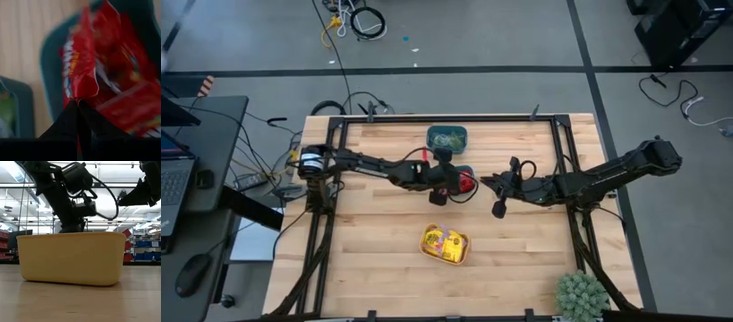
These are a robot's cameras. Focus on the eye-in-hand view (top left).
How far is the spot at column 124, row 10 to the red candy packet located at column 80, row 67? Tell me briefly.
The distance is about 9.7 cm.

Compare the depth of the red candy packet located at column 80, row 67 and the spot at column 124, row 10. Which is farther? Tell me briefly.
Looks like the spot at column 124, row 10.

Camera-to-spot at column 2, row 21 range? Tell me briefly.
The depth is 26.8 cm.

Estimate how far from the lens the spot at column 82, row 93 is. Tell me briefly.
The depth is 10.0 cm.

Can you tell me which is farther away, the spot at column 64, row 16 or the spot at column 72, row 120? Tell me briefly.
My answer is the spot at column 64, row 16.

